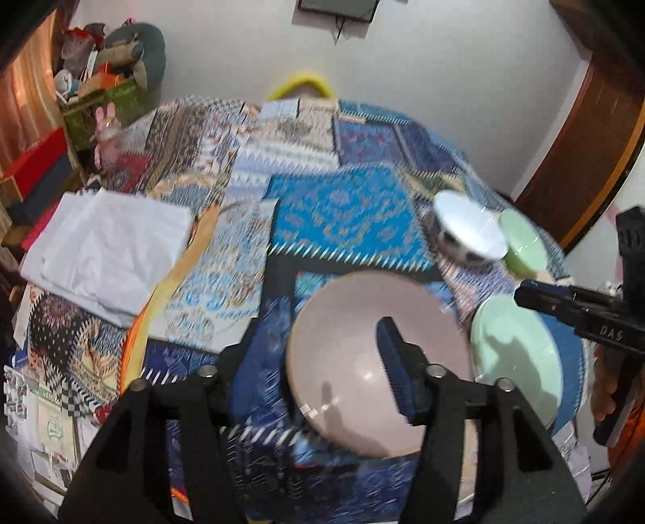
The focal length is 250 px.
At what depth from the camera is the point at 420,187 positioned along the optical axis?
1.538 ft

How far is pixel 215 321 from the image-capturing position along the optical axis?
0.741 feet

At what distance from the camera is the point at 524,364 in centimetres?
22.0

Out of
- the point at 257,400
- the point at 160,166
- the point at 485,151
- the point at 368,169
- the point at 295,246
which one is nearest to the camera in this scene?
the point at 257,400

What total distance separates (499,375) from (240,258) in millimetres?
342

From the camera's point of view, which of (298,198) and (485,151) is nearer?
(298,198)

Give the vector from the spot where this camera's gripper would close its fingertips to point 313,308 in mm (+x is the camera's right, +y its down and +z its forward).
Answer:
(-8, 3, 59)

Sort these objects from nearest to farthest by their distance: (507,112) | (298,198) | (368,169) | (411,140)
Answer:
(298,198) < (368,169) < (411,140) < (507,112)

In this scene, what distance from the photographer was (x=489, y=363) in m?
0.213

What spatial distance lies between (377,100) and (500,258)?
1413mm

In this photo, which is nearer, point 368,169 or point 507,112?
point 368,169

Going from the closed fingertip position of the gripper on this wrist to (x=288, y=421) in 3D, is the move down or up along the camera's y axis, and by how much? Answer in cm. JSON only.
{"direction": "down", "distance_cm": 9.3}

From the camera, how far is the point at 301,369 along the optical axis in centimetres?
16.0

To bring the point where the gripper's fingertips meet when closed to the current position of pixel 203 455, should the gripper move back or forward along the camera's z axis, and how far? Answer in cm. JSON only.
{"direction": "back", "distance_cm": 9.1}

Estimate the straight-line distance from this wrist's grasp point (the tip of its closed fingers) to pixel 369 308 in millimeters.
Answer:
94

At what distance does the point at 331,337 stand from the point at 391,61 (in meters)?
1.563

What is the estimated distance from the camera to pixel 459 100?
4.072ft

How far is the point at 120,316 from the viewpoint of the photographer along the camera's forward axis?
330 millimetres

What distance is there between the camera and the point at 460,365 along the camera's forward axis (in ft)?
0.604

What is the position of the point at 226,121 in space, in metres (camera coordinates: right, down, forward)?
(-0.311, -0.445, 0.663)

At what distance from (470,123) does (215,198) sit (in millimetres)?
1808

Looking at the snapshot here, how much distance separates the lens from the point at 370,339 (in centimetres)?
20.9

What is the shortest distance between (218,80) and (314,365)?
1.580 metres

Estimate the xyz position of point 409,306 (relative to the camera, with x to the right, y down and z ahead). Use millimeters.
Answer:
(81, 43, 220)

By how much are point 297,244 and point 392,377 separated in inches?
9.00

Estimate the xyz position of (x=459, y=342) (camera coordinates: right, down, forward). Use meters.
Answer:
(0.127, 0.077, 0.197)

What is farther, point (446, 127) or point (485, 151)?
point (485, 151)
